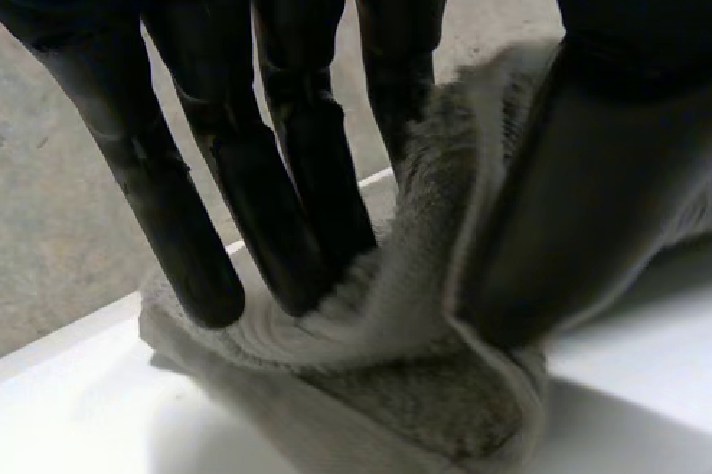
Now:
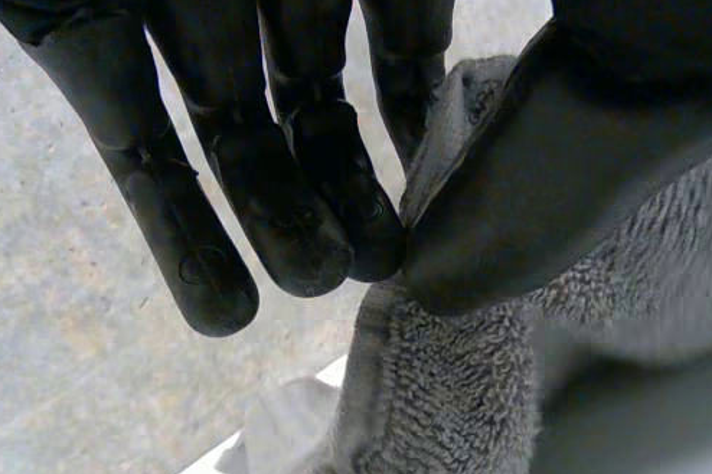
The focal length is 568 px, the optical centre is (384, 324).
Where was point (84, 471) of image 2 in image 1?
out of view
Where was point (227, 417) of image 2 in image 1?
[124, 275]
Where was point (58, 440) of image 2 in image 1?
out of view
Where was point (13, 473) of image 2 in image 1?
out of view
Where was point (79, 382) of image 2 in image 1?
out of view
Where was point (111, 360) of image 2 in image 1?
[2, 199]
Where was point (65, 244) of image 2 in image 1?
out of view
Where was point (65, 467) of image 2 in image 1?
out of view
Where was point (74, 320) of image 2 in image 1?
out of view
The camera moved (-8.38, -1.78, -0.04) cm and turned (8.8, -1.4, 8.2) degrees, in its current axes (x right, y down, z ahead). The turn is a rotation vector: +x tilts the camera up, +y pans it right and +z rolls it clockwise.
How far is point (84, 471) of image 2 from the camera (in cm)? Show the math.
In image 1: out of view, so can't triangulate
Depth: about 49.6 cm
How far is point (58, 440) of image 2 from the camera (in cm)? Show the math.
In image 1: out of view, so can't triangulate
Depth: about 48.8 cm
